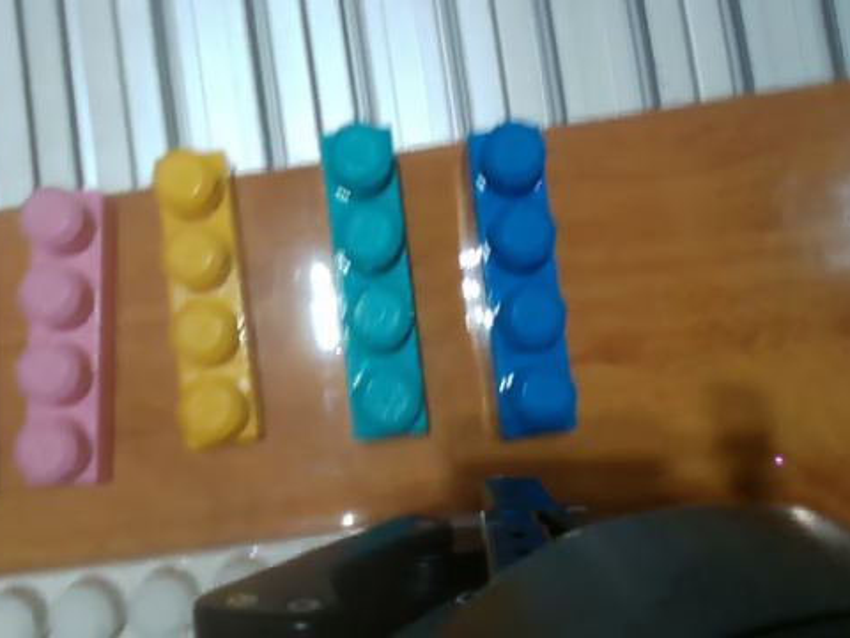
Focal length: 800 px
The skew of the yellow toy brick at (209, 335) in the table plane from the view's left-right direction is 82°.
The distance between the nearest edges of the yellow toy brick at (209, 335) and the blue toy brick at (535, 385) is 101 millimetres.
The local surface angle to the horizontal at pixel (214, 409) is 4°.
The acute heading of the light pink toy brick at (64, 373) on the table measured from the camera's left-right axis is 89°.
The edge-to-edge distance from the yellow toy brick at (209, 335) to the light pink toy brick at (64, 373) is 24 millimetres.
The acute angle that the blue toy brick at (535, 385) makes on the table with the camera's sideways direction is 84°.
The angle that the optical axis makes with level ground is 84°.
